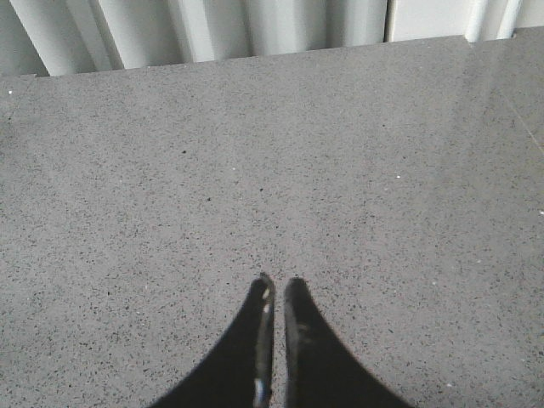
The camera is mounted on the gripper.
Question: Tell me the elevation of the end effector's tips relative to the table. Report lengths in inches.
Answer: 9.2

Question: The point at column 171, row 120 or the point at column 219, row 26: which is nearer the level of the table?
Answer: point at column 171, row 120

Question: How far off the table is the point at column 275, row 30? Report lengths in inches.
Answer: 1.2

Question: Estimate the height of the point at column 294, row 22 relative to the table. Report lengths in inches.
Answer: 1.7

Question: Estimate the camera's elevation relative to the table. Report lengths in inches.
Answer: 13.5

